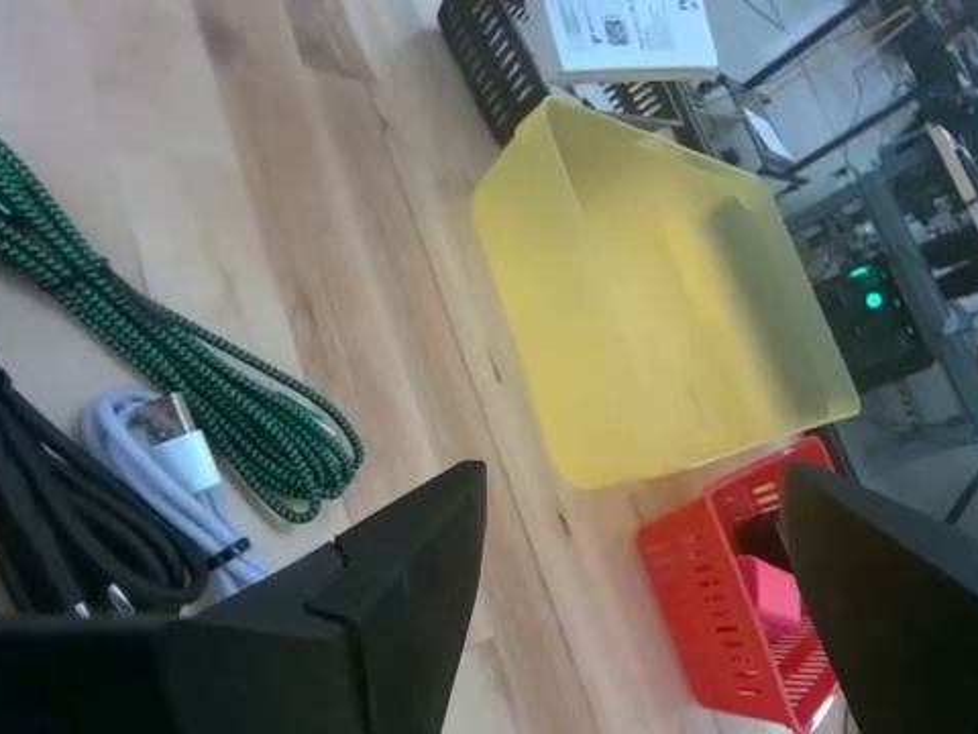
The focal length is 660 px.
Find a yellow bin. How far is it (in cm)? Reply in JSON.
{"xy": [683, 365], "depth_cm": 43.7}
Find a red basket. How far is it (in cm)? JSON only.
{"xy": [761, 679], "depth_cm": 28.8}
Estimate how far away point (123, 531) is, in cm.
16.3
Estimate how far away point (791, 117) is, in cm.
316.9
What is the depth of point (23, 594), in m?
0.15
